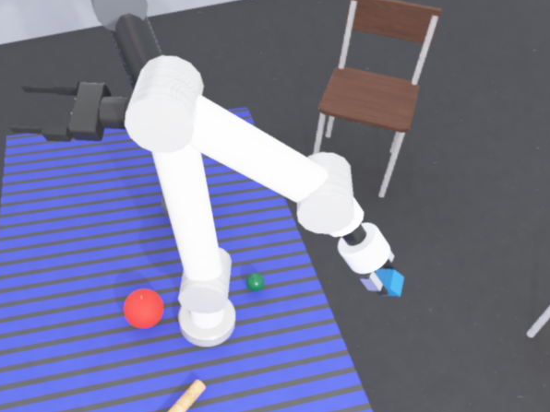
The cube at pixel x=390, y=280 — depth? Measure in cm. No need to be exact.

98 centimetres

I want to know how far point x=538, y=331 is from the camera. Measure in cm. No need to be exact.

231 centimetres

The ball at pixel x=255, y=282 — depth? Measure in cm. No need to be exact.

117 centimetres

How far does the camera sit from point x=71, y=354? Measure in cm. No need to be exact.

105 centimetres

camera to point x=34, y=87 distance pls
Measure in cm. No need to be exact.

101 centimetres

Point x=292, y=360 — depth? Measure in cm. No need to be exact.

109 centimetres

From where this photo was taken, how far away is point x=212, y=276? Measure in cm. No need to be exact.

96 centimetres

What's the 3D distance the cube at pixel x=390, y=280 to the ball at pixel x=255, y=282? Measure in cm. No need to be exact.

32 centimetres

